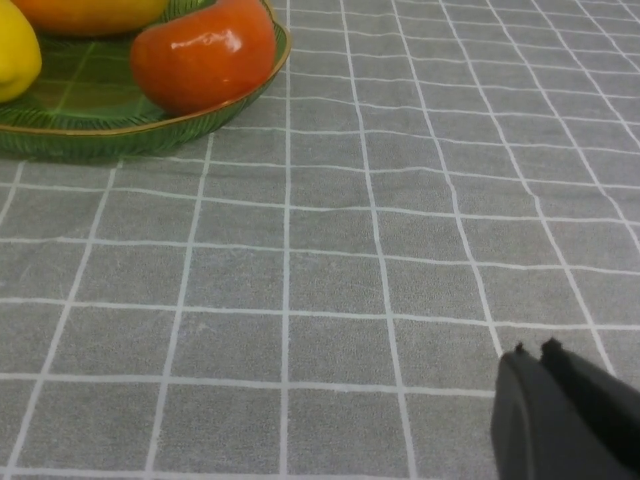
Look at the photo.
<question>For this image, is the camera closer to point (354,414) or not, when compared with point (435,73)? Yes or no?</question>
<answer>yes</answer>
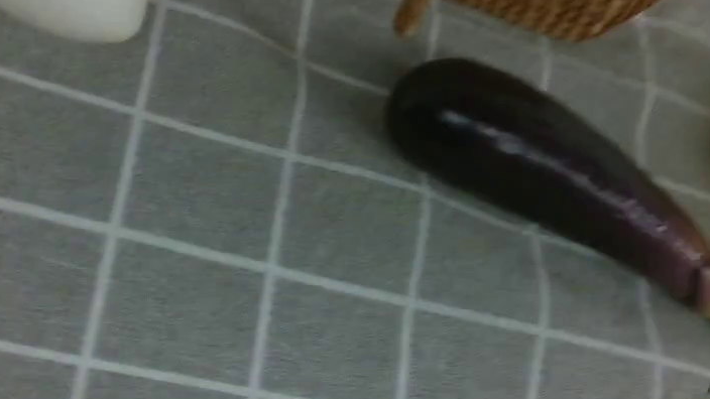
<question>For this image, is the camera closer to point (592,181) or not, when compared with point (16,216)? Yes or no?</question>
<answer>no</answer>
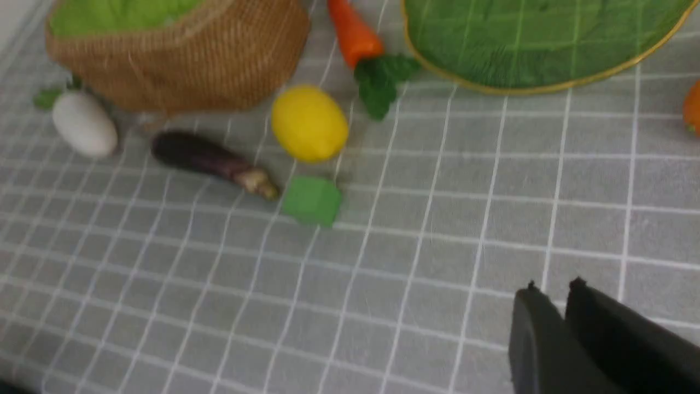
<question>For this image, is the camera closer to point (505,77) or not, when compared with point (134,264)? Yes or no?</question>
<answer>yes</answer>
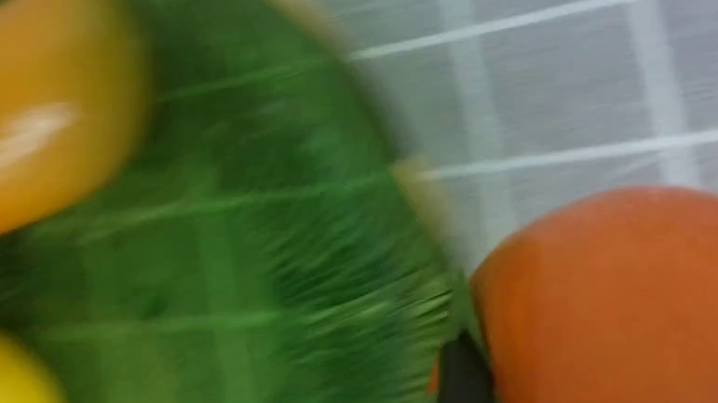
<question>For this image, is the camera closer to point (337,149) or not, when compared with point (115,190)? Yes or no?</question>
<answer>yes</answer>
